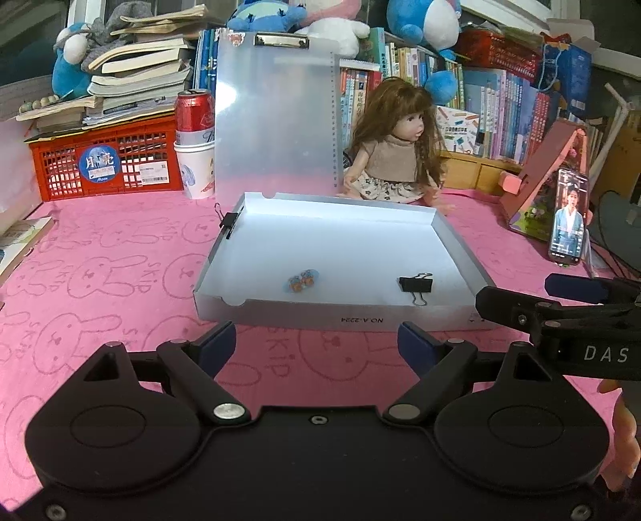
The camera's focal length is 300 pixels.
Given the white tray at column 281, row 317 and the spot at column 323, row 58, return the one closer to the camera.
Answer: white tray at column 281, row 317
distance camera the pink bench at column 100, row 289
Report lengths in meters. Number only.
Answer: 0.269
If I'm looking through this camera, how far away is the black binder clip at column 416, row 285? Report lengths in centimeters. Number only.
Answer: 31.2
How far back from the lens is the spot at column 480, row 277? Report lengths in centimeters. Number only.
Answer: 31.0
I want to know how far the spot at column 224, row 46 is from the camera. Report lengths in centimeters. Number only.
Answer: 40.6
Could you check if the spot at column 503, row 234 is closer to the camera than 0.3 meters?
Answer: No
